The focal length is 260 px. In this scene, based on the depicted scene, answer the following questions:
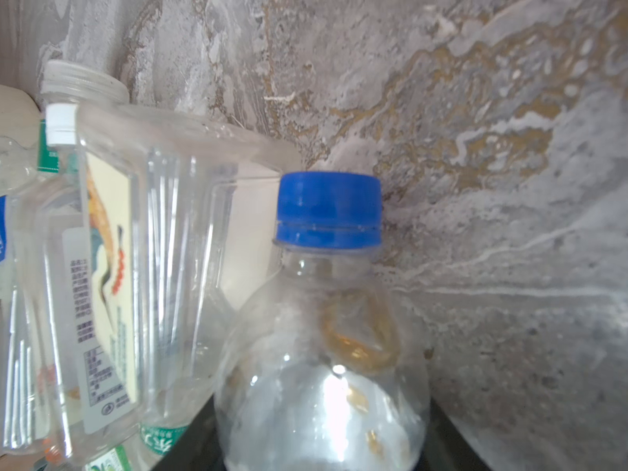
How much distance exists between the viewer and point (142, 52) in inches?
6.44

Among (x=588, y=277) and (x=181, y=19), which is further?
(x=181, y=19)

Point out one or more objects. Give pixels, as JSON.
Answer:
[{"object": "blue-capped bottle", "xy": [324, 326]}]

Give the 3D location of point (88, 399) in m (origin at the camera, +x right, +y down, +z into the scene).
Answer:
(-0.105, 0.072, 0.126)

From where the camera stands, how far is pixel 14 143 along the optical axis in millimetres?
250

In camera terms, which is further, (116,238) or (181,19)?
(181,19)

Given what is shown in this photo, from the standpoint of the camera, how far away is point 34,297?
0.12 metres

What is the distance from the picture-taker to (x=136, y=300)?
7.6 cm

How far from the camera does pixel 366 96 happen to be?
92mm

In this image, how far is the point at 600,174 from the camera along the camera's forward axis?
0.207 feet

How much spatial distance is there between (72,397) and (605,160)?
0.21m

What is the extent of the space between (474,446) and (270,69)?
154 millimetres

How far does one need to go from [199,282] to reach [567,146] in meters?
0.11

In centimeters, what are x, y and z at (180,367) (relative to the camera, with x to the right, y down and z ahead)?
(-4.4, 4.1, 8.8)

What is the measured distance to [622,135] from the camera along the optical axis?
0.197 ft

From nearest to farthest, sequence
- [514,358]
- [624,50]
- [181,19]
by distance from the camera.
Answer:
[624,50]
[514,358]
[181,19]

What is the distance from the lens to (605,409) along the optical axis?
69 mm

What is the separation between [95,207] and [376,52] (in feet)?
0.33
